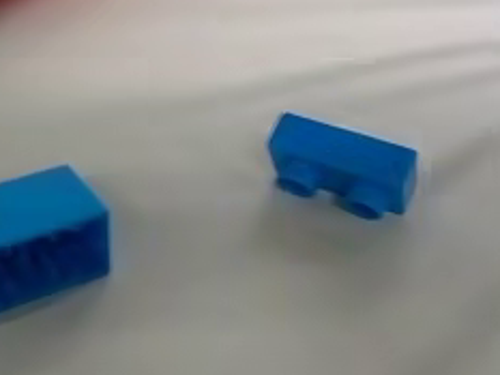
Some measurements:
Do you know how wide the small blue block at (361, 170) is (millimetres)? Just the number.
15
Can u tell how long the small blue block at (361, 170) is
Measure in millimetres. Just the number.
36
